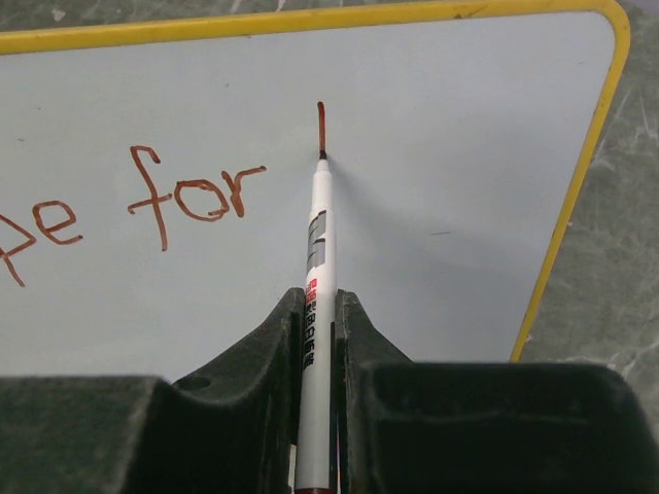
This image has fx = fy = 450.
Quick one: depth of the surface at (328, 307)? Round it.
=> 0.13 metres
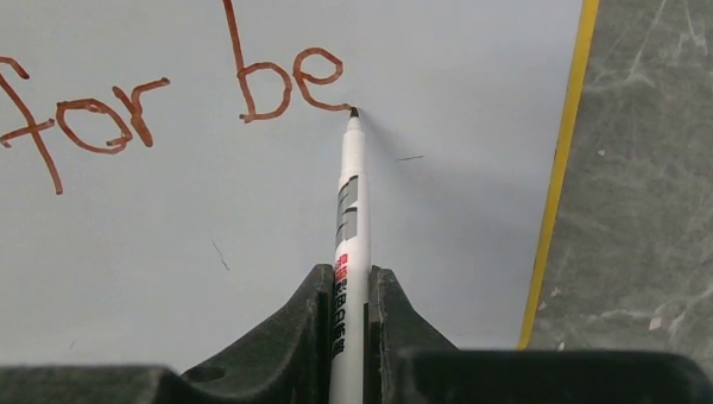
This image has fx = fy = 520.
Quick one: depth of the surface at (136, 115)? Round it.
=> 0.18 metres
